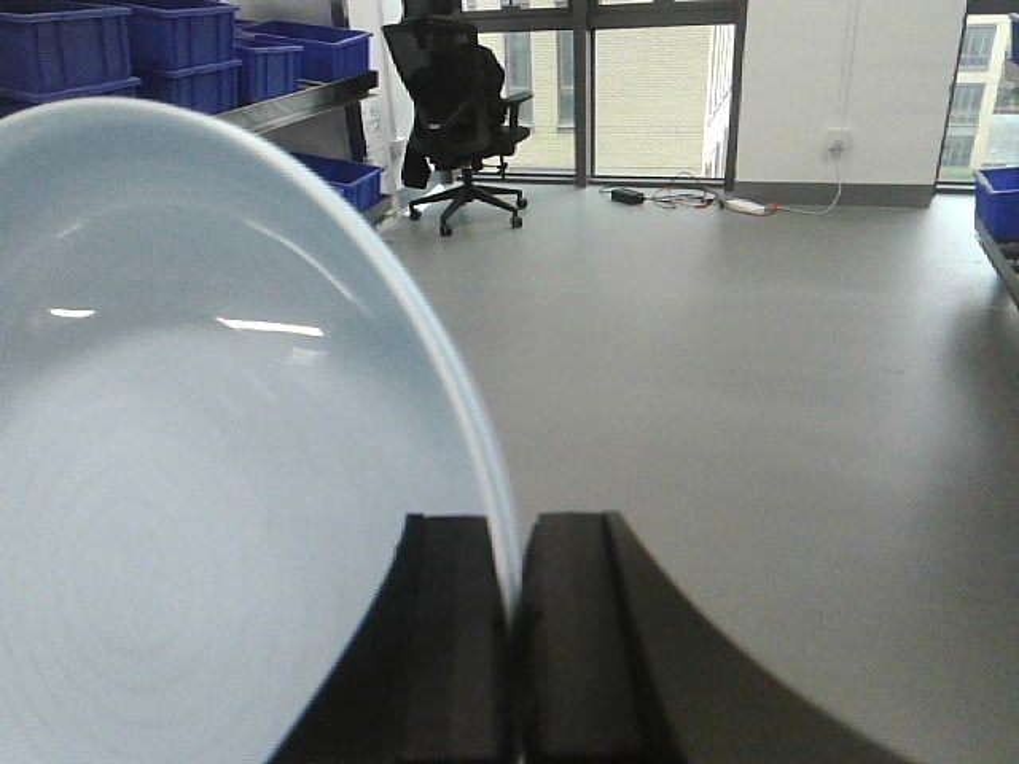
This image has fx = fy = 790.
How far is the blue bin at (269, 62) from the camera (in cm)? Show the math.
True size: about 17.4 cm
Endpoints: (269, 42), (269, 97)
Size in pixels = 97 - 42 = 55 px
Distance = focal length * true size / size in pixels = 790 * 17.4 / 55 = 249.9 cm
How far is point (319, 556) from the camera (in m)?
0.18
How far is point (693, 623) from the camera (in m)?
0.09
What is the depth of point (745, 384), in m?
2.24
